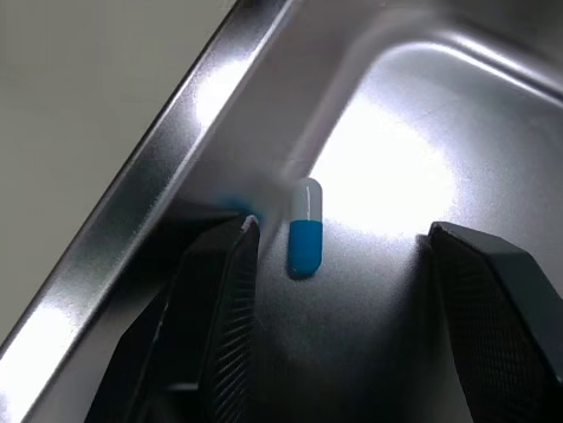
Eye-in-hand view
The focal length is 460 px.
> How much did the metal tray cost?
The photo doesn't show the tray's price, so I can't tell.
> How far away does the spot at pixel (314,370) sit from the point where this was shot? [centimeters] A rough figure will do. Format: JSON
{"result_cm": 10}
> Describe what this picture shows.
A two-coloured capsule, white at one end and blue at the other, lies in a shiny metal tray between two black gripper fingers.
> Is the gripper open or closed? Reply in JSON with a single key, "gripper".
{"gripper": "open"}
